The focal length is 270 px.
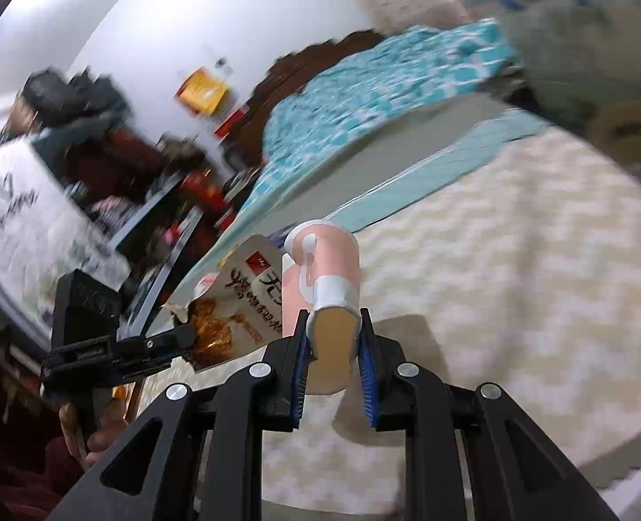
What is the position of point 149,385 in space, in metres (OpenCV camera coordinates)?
(-0.355, 0.258, 0.436)

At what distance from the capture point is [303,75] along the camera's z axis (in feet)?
6.389

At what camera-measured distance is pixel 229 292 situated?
19.6cm

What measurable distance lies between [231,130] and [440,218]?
2472 millimetres

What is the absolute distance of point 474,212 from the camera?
208 millimetres

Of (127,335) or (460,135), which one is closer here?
(460,135)

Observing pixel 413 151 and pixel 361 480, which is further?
pixel 413 151

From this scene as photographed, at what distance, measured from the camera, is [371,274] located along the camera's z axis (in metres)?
0.249

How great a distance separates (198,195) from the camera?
6.924 ft

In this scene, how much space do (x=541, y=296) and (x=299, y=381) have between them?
0.149 m

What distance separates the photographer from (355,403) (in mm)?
168

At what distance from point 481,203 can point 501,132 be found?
127 millimetres

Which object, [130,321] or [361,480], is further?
[130,321]

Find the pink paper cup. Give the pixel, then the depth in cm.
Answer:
(328,289), 10.3 cm

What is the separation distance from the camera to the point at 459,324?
15.6 centimetres

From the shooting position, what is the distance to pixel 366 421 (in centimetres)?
15.4

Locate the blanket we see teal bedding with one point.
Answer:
(377, 90)

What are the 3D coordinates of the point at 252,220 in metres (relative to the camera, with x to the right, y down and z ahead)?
(-0.186, -0.108, 0.725)

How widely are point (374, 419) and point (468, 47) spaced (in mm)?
912
